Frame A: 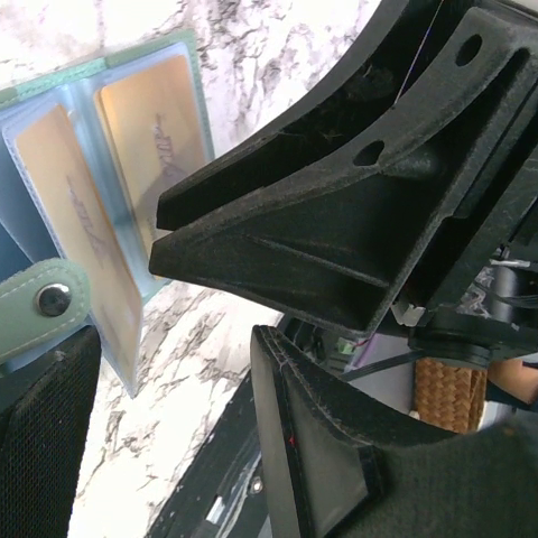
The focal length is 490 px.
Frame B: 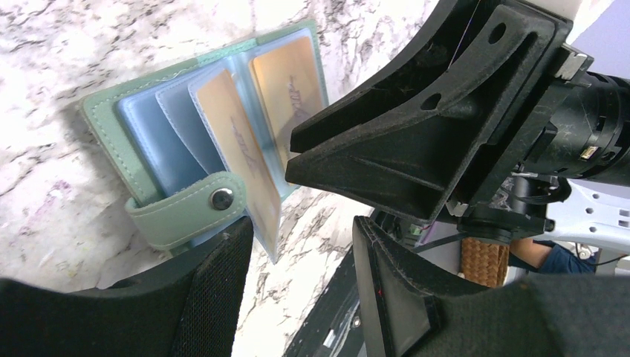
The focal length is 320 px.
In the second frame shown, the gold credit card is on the left.
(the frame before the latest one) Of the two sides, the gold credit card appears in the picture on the left.
